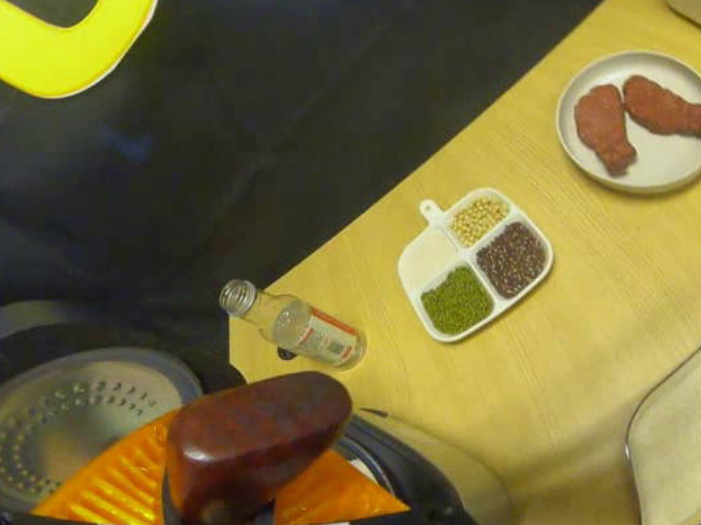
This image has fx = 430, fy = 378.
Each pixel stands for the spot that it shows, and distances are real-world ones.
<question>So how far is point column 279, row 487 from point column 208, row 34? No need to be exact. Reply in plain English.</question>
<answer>The real-world distance between point column 279, row 487 and point column 208, row 34 is approximately 58 cm.</answer>
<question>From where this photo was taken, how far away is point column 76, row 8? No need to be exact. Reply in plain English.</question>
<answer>The camera is separated from point column 76, row 8 by 38 cm.</answer>
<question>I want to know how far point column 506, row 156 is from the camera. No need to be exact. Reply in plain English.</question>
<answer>Judging by eye, point column 506, row 156 is 52 cm from the camera.</answer>
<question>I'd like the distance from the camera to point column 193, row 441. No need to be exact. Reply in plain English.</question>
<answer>The distance from the camera to point column 193, row 441 is 7 cm.</answer>
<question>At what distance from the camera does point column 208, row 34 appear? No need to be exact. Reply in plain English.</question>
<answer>Point column 208, row 34 lies at roughly 47 cm from the camera.</answer>
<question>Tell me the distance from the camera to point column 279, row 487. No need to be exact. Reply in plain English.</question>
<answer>Point column 279, row 487 sits 8 cm from the camera.</answer>
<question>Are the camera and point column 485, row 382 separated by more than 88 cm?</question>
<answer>Nope</answer>
